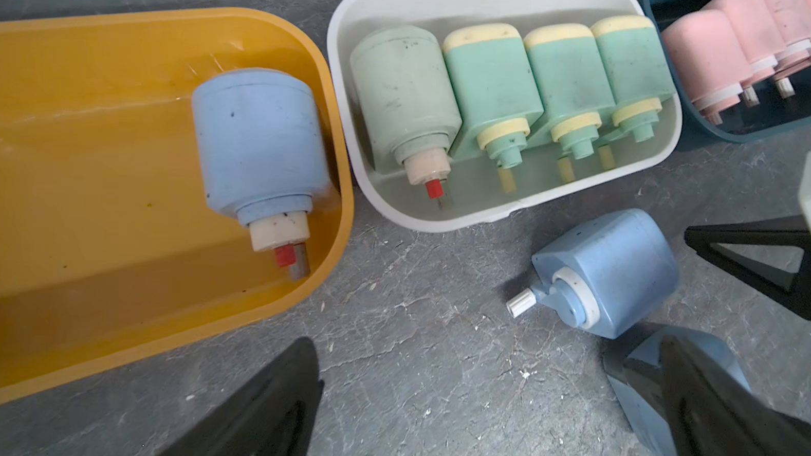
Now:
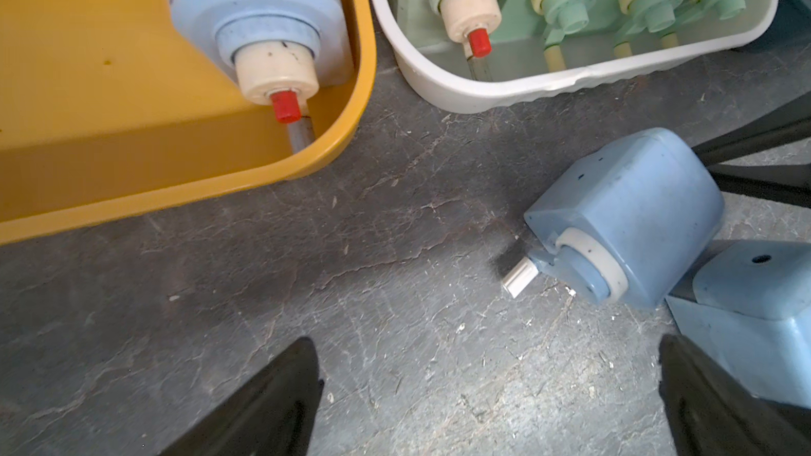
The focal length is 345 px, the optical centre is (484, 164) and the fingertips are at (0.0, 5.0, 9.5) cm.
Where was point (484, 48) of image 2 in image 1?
[439, 193]
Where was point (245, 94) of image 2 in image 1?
[256, 250]
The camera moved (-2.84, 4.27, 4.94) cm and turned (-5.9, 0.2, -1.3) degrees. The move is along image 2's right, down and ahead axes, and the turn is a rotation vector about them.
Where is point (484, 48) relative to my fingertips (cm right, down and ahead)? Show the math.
Match in image 1: (439, 193)
Lens distortion: small, but non-square pixels can throw off triangulation
Estimated depth: about 15.2 cm
Right of the camera: about 0.0 cm
Down from the camera: about -4.8 cm
From the fingertips = (right, down, depth) - fingertips = (0.0, -4.8, 15.2) - (0.0, 5.0, 9.5) = (0.0, -9.8, 5.7) cm
Between the fingers? no
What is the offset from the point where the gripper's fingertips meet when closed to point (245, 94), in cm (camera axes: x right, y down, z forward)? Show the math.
Match in image 1: (256, 250)
Lens distortion: small, but non-square pixels can throw off triangulation
Estimated depth: about 12.2 cm
Right of the camera: about -8.5 cm
Down from the camera: about -2.3 cm
From the fingertips = (right, down, depth) - fingertips = (-8.5, -2.3, 12.2) - (0.0, 5.0, 9.5) = (-8.5, -7.3, 2.7) cm
Between the fingers? no
